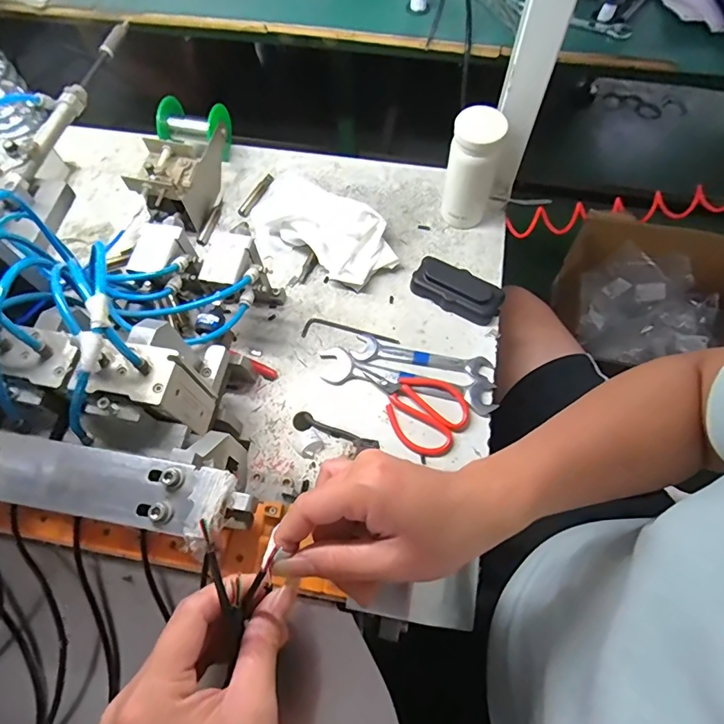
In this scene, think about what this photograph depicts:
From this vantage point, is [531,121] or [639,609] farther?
[531,121]

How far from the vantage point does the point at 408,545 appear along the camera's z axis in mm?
252

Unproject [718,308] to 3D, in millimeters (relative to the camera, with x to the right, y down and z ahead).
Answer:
(831, -125, 1089)

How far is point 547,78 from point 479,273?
209mm

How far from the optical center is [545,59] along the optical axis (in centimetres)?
45.0

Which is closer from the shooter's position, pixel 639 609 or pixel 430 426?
pixel 639 609

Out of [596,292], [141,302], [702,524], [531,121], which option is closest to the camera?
[702,524]

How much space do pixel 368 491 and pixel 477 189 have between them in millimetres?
437

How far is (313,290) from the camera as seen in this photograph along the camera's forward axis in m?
0.575

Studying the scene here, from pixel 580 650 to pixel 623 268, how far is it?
3.236 feet

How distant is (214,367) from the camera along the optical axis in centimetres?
43.7

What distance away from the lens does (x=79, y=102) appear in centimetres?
52.4

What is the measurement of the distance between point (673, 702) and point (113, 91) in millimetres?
1716

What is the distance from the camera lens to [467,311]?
0.544m

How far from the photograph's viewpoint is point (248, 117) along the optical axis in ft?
5.497

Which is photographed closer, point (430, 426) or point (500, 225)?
point (430, 426)

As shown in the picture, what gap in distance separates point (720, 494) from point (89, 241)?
0.696 meters

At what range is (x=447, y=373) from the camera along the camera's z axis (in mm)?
521

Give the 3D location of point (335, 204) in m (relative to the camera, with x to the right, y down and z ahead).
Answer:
(-0.033, -0.195, 0.578)

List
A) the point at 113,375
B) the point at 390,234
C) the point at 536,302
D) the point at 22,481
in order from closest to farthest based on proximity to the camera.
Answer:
the point at 22,481 → the point at 113,375 → the point at 390,234 → the point at 536,302

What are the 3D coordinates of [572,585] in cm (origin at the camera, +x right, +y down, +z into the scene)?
(16.2, 17.2, 36.1)

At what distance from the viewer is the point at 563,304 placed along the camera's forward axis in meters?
1.081

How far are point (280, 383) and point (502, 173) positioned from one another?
1.222 feet
